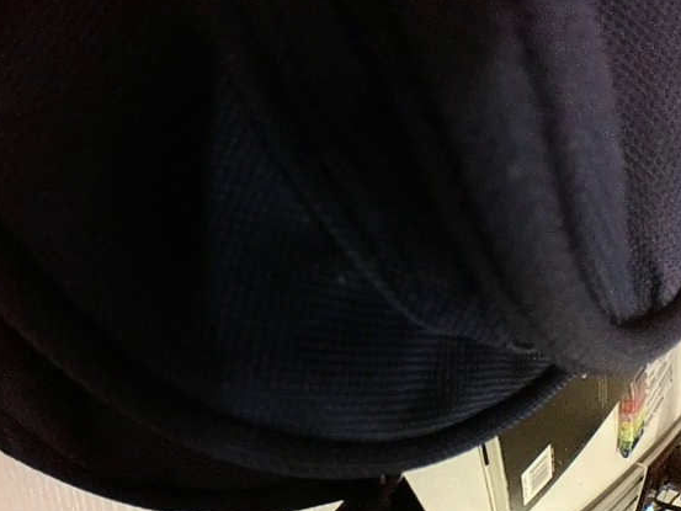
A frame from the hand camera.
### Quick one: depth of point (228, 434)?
Looking through the camera, point (228, 434) is about 6.1 centimeters away.

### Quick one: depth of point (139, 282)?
Looking through the camera, point (139, 282) is about 5.7 centimeters away.

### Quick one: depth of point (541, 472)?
Looking through the camera, point (541, 472) is about 23.7 centimeters away.

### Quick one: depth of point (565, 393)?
Looking through the camera, point (565, 393) is about 24.2 centimeters away.

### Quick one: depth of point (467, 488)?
Looking through the camera, point (467, 488) is about 22.7 centimeters away.

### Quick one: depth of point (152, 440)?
Looking through the camera, point (152, 440) is about 6.7 centimeters away.

